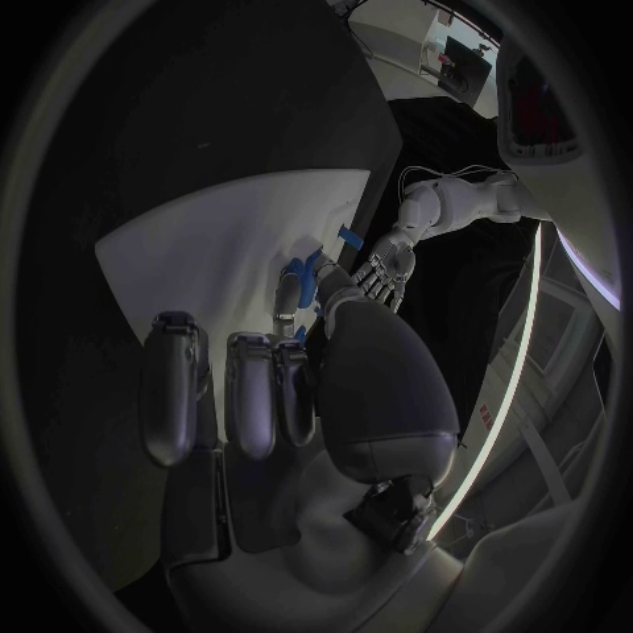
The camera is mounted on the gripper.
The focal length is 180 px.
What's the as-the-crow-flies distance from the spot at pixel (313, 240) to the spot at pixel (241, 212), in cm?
About 12.7 cm
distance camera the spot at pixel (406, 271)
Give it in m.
About 0.347 m
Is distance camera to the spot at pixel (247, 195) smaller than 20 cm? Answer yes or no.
Yes
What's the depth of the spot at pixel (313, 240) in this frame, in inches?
About 8.5 in
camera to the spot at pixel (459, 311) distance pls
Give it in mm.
About 759 mm
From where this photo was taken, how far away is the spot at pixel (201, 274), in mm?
About 94 mm
